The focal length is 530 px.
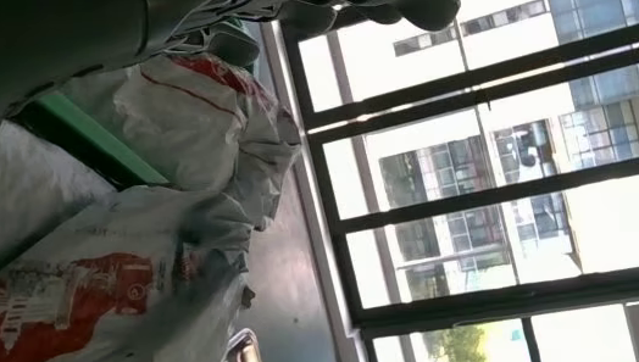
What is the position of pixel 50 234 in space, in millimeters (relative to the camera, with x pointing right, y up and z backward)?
(-140, -28, -273)

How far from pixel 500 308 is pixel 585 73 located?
1.07 m

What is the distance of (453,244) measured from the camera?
2.44m

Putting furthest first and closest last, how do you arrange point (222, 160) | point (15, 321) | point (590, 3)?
1. point (590, 3)
2. point (222, 160)
3. point (15, 321)

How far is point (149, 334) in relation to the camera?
0.969 feet

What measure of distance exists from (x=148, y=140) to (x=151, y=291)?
143 millimetres

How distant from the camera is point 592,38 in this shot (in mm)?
2141

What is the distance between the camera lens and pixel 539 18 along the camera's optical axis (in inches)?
86.95

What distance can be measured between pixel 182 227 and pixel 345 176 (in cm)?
229.4

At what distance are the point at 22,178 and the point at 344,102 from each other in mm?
2333

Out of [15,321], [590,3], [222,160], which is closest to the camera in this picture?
[15,321]

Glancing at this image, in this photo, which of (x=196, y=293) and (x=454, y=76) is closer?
(x=196, y=293)

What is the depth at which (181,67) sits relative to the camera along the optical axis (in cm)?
46.1

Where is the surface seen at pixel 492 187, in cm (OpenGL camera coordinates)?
(76.3, -2.7, -234.2)

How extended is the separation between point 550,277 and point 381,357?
0.93 meters

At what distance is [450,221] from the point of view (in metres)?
2.43

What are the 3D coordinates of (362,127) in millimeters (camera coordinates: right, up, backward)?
(206, 256, -2532)

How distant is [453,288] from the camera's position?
245.7 cm

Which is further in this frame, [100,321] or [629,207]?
[629,207]

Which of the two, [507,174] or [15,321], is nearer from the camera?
[15,321]

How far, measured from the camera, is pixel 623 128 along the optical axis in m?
2.12

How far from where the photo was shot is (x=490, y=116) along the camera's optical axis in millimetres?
2314

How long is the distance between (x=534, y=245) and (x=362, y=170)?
84.3cm
